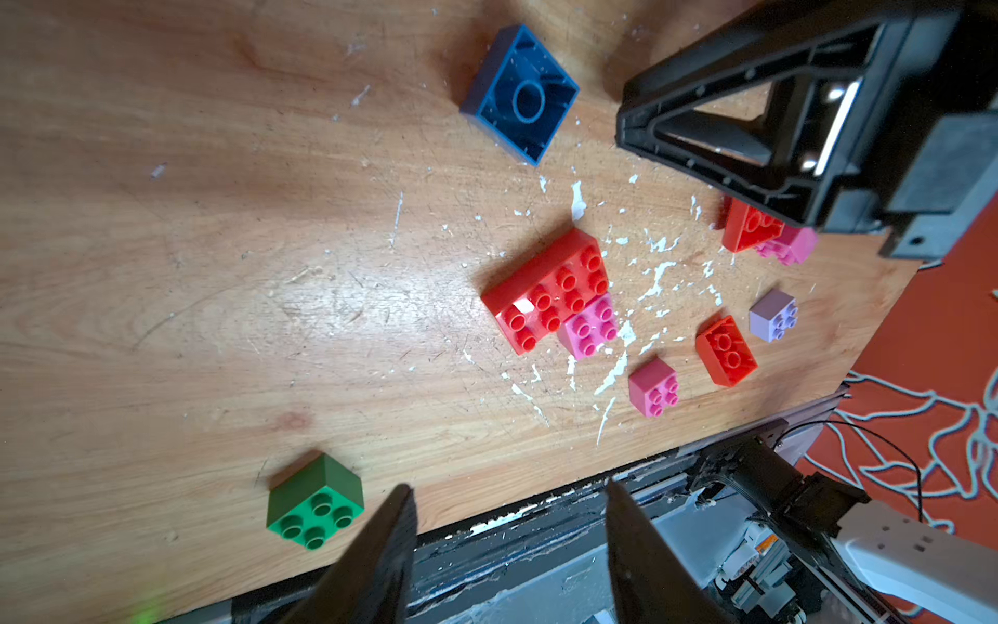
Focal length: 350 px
If the blue brick at (521, 96) were spun around to face directly away from the green brick at (317, 503), which side of the picture would it be facing, right or left? Return JSON. Answer: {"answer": "right"}
If a grasp were aimed at the exact centre of this view, on which side of the gripper would the green brick at (317, 503) be, right or left? Return JSON. Answer: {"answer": "left"}
In top-left-origin pixel coordinates, would checking whether the y of the green brick at (317, 503) exceeds the y of the blue brick at (521, 96) return true? Return JSON. Answer: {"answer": "yes"}
